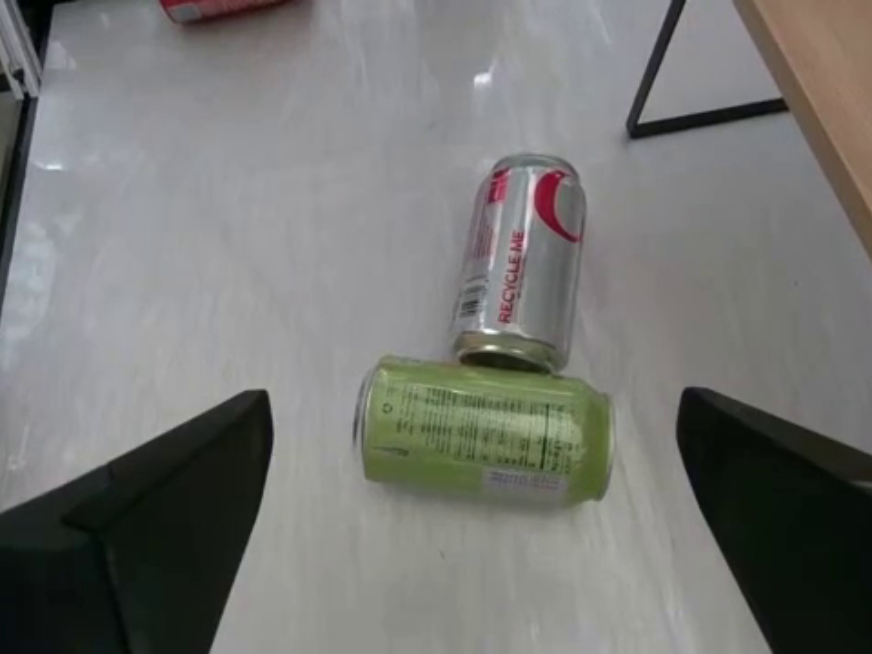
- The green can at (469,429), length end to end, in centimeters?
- Looks like 12.1 cm.
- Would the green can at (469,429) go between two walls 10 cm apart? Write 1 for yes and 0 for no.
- 1
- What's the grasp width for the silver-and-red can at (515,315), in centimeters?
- 6.0 cm wide.
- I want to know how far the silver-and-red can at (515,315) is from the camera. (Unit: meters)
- Roughly 0.295 m.
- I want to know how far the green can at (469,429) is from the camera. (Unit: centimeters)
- Close to 27.5 cm.
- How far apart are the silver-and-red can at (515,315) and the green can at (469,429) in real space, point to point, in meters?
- Estimated: 0.062 m.
